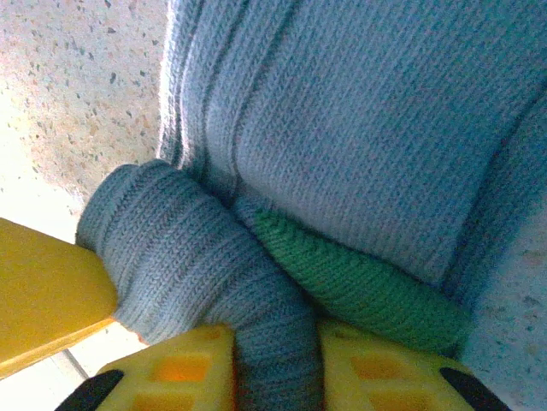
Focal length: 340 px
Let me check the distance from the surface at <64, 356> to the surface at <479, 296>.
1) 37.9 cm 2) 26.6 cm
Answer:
2
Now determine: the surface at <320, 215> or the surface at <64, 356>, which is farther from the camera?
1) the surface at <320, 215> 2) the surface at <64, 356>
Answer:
2
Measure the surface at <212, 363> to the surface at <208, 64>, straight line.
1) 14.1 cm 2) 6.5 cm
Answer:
2
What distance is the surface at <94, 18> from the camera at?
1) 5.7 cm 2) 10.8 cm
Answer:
2
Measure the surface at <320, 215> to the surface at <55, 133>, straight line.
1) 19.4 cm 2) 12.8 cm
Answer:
2
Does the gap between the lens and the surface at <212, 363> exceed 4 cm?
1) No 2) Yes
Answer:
2
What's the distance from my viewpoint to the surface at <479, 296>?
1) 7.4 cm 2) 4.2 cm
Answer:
1
